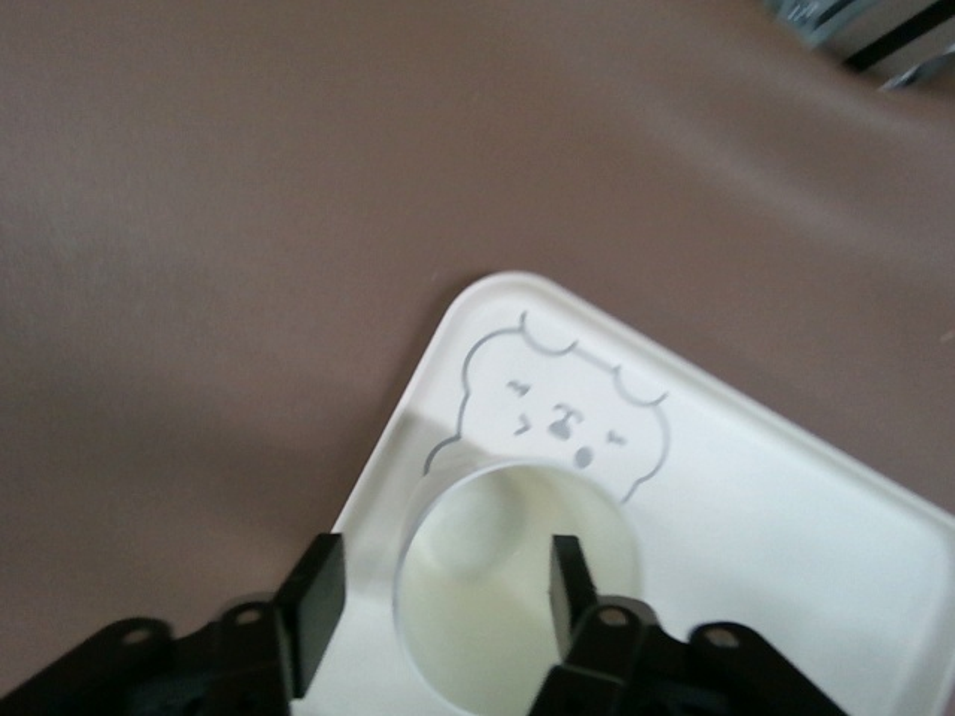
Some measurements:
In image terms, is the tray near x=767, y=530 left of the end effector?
No.
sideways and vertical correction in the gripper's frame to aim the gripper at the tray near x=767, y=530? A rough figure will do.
Right 145 millimeters, then down 25 millimeters.
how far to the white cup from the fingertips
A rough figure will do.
About 73 millimeters.
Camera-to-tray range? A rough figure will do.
About 271 millimeters.
